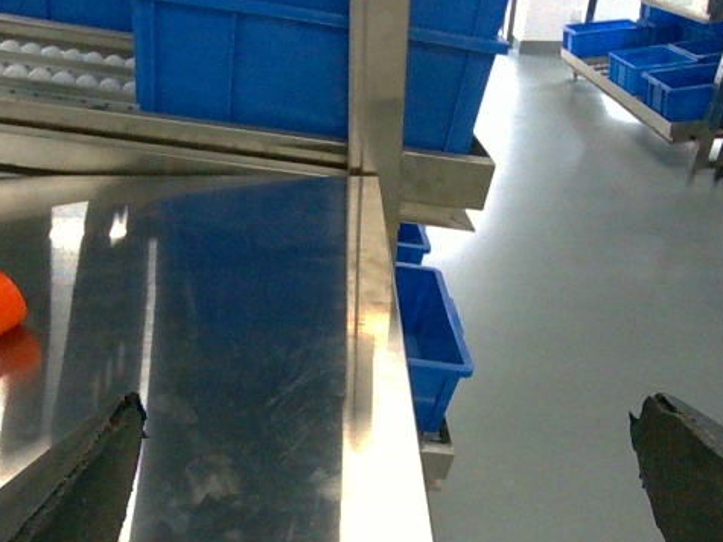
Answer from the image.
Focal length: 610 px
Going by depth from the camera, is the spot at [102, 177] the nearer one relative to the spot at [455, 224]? Yes.
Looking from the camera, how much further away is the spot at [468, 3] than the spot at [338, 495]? Close to 40.4 cm.
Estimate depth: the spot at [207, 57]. 77.0 cm, roughly.
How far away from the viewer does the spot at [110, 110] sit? Maybe 76.3 cm.
